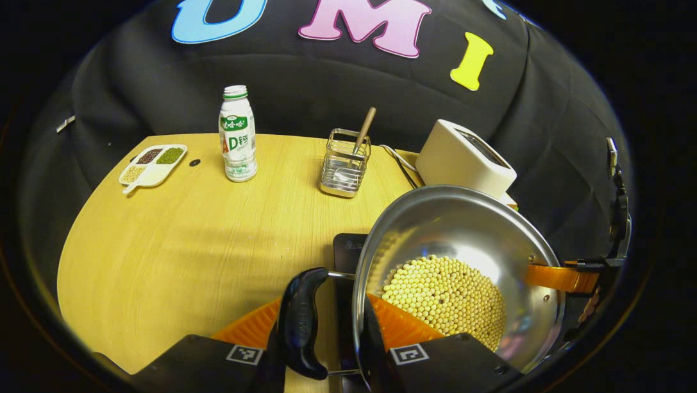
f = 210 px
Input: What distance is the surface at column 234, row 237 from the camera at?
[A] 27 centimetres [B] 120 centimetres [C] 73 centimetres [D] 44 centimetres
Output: [A]
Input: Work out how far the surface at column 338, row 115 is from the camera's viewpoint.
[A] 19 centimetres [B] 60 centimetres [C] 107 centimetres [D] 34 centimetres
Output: [B]
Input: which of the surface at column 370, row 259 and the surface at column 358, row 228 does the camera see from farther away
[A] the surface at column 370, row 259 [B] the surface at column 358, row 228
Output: [B]
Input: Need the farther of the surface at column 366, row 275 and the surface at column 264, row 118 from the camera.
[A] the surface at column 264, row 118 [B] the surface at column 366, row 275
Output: [A]
